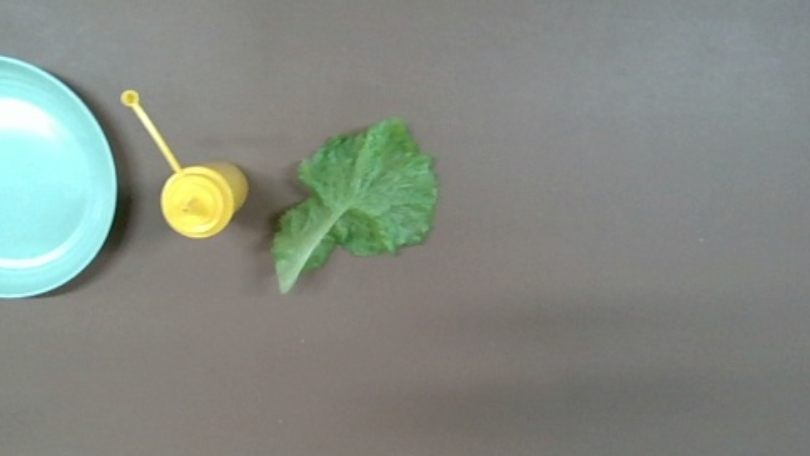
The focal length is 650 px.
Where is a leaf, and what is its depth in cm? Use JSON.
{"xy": [373, 181], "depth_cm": 55.1}
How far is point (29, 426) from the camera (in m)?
0.613
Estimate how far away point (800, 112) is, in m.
0.568
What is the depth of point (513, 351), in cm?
61.2
